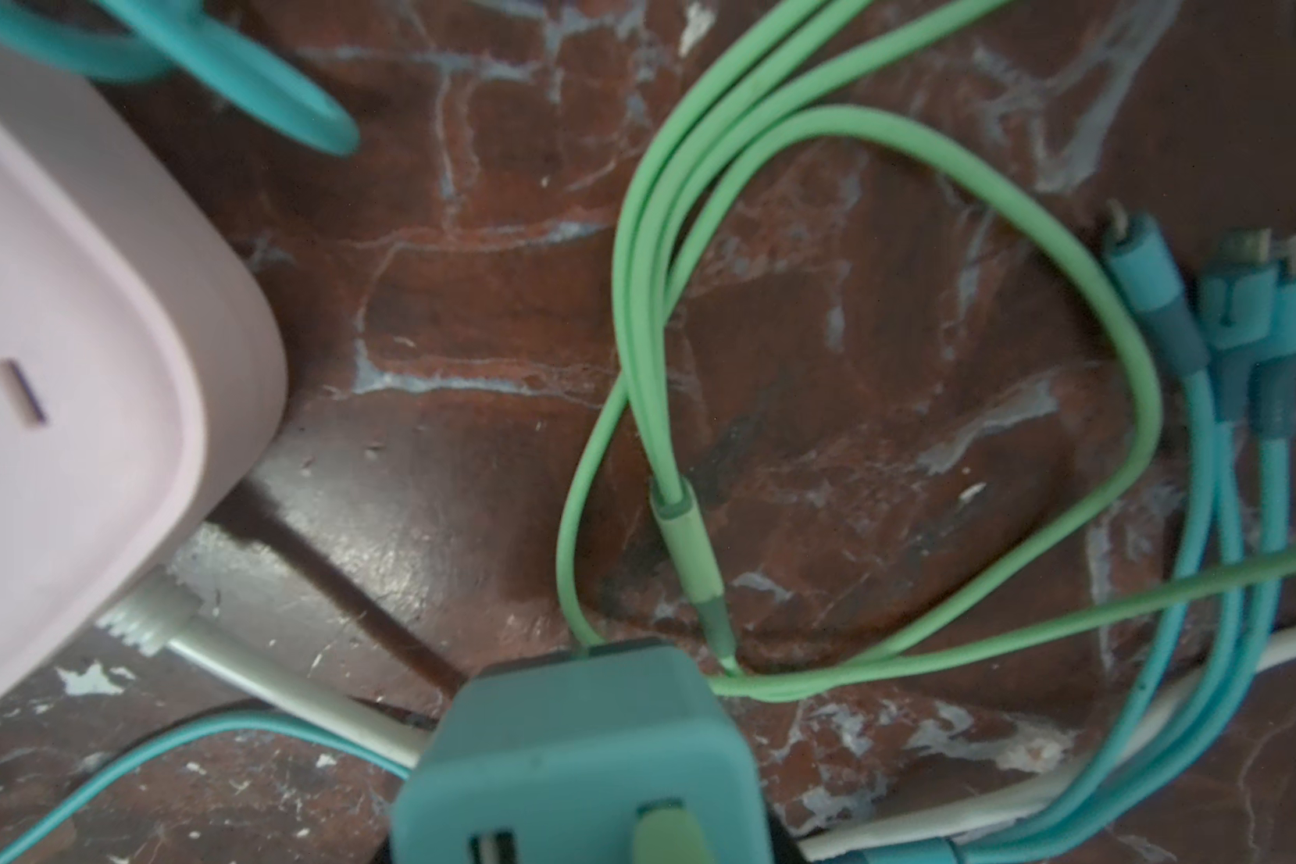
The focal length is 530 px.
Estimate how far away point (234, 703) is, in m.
0.119
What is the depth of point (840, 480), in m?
0.112
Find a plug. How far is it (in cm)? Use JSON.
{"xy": [1138, 258], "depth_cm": 9.2}
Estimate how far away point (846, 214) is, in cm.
9.3
